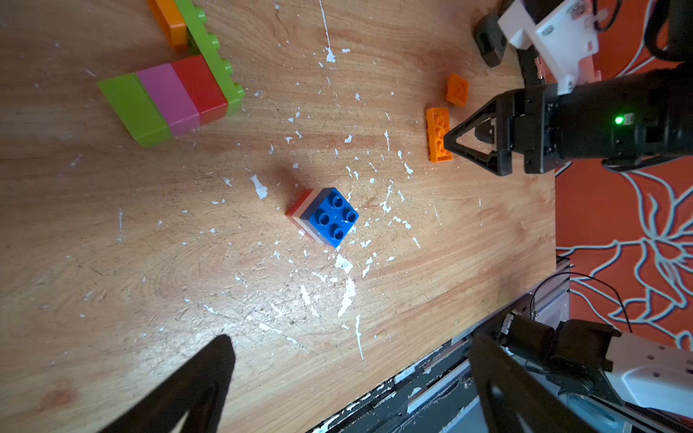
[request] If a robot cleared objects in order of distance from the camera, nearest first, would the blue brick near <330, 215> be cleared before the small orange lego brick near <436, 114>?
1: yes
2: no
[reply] 1: yes
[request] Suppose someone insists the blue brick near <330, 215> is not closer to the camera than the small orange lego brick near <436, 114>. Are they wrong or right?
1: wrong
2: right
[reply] 1: wrong
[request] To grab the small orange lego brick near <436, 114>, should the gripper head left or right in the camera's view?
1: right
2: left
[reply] 1: right
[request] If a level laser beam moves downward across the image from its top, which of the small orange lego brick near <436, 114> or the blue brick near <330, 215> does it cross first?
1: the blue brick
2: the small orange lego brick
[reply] 2: the small orange lego brick
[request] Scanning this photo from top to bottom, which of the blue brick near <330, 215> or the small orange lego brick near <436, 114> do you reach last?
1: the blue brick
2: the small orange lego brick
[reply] 1: the blue brick
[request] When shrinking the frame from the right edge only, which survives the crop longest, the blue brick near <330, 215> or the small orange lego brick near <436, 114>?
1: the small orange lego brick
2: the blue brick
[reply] 2: the blue brick
